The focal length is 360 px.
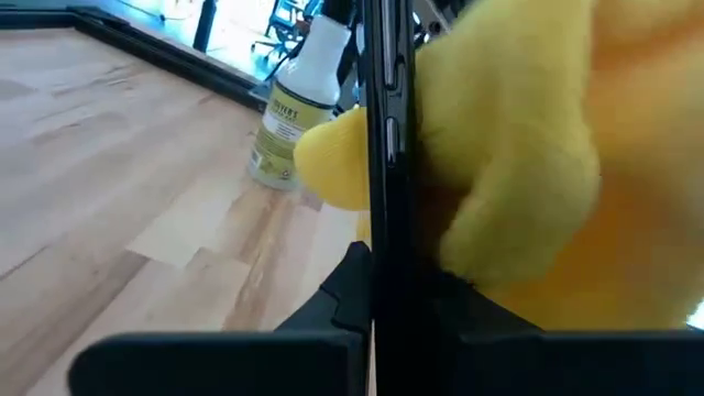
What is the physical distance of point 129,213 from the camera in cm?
29.2

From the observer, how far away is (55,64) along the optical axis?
44.0 cm

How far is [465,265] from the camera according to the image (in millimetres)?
89

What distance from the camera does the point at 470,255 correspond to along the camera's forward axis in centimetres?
8.9

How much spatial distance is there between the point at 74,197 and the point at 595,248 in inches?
13.57

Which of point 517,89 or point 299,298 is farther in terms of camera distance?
point 299,298

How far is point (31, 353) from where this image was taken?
18.5 cm

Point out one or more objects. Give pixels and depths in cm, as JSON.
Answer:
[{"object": "thin black smartphone", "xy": [386, 164], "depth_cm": 8.3}, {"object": "cloth", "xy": [517, 164], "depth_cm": 8.2}]

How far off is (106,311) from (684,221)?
0.914ft

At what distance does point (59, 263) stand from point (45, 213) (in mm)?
52

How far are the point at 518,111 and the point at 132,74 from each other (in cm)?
58.2

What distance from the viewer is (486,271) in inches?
3.57

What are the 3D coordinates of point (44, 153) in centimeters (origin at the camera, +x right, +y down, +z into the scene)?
(-27.1, -4.2, 30.7)

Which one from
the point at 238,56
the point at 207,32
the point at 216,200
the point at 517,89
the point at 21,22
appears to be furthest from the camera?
the point at 238,56

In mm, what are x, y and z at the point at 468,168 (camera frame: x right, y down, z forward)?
(29, -8, 90)

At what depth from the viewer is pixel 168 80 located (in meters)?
0.543

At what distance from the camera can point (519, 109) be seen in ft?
0.267

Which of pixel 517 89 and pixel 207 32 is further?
pixel 207 32
